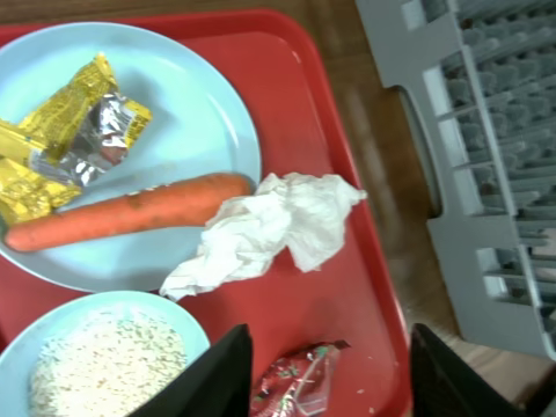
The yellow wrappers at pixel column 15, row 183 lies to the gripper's left.
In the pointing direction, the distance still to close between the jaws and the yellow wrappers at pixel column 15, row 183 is 5.4 inches.
